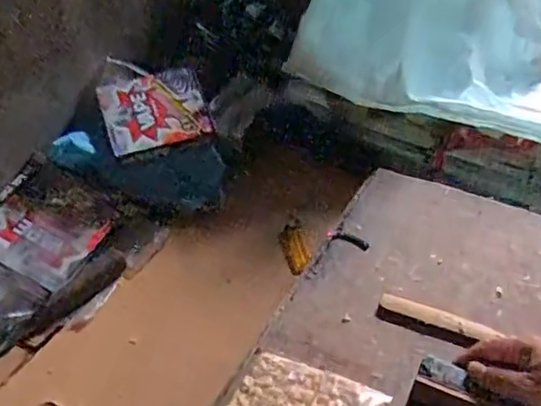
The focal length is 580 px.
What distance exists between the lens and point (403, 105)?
2.904ft

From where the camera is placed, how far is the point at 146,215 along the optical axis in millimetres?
802

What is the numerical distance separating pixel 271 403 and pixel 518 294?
1.060ft

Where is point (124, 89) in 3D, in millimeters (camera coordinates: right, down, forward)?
(-210, -165, 858)

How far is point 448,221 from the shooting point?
0.733 metres

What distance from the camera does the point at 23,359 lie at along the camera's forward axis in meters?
0.671

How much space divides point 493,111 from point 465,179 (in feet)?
0.371

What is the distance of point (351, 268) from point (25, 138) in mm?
458

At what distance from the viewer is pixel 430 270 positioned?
0.672 meters

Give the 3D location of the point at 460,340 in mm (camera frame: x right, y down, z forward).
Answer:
(199, 144, 589)

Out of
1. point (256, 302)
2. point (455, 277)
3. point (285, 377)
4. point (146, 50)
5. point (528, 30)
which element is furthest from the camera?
point (528, 30)

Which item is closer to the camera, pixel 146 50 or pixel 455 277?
pixel 455 277

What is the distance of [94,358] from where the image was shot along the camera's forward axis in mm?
663

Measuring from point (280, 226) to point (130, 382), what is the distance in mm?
289

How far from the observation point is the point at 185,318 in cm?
70.9

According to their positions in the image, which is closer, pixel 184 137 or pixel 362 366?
pixel 362 366

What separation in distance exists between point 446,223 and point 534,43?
0.598m

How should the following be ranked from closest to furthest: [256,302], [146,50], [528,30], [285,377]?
[285,377]
[256,302]
[146,50]
[528,30]

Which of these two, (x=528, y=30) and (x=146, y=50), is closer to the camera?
(x=146, y=50)

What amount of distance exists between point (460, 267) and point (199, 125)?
0.407m

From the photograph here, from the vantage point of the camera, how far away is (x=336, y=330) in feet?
2.018

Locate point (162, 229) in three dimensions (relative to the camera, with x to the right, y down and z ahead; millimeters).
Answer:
(-144, 36, 794)

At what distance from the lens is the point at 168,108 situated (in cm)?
82.3
